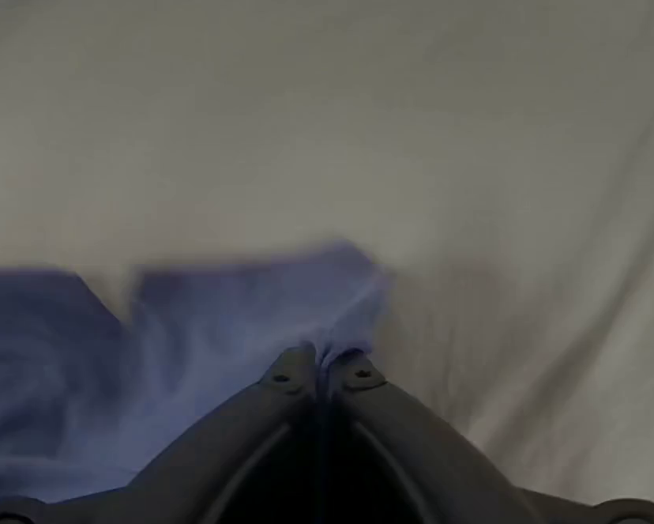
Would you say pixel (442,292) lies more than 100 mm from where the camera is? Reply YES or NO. YES
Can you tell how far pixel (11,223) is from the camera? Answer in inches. approx. 13.8 in
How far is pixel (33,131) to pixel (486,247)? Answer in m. approx. 0.482 m
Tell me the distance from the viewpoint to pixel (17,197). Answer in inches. approx. 14.5 in
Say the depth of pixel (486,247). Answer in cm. approx. 28.5 cm
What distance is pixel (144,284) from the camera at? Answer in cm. approx. 29.4 cm
